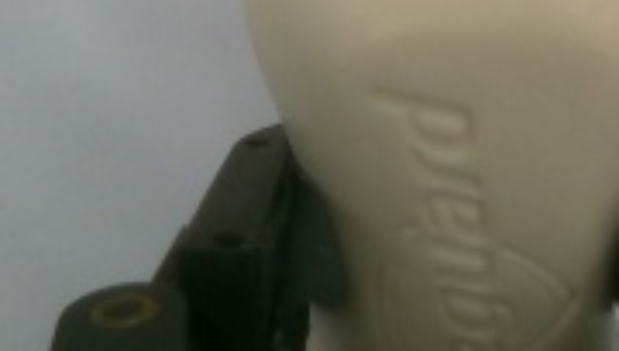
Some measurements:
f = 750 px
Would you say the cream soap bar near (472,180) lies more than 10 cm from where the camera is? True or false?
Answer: False
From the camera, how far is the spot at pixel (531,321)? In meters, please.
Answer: Roughly 0.085 m
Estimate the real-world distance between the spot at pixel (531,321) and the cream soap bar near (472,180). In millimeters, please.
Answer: Roughly 19 mm
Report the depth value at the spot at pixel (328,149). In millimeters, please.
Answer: Roughly 83 mm
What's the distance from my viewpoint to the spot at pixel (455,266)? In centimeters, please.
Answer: Roughly 8.4 cm
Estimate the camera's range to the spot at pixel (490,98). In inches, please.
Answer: Roughly 3.0 in
